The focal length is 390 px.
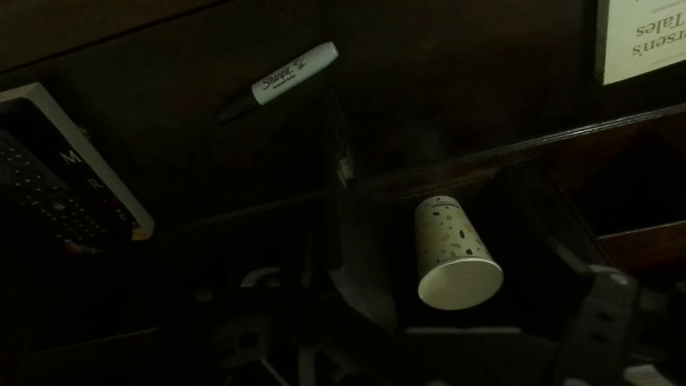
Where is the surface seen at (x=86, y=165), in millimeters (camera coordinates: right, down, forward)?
(-266, -31, 404)

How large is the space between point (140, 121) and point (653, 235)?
496 millimetres

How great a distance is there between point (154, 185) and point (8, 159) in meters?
0.133

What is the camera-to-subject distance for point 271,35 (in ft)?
1.158

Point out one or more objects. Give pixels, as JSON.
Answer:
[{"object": "door", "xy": [357, 254]}]

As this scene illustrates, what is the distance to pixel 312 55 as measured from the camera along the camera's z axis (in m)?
0.354

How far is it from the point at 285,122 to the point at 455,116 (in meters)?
0.180

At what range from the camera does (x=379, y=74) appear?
1.255 ft

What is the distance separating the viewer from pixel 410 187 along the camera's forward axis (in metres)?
0.471

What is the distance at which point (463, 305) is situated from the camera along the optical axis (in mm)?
424

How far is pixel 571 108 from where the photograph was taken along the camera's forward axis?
1.364 feet

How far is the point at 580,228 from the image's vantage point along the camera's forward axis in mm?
373

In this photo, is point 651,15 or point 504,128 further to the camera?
point 504,128

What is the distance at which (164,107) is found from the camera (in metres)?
0.396

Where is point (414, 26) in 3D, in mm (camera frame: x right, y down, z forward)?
(62, -152, 353)

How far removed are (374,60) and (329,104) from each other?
59 millimetres

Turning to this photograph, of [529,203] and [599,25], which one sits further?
[529,203]

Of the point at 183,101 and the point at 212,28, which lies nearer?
the point at 212,28
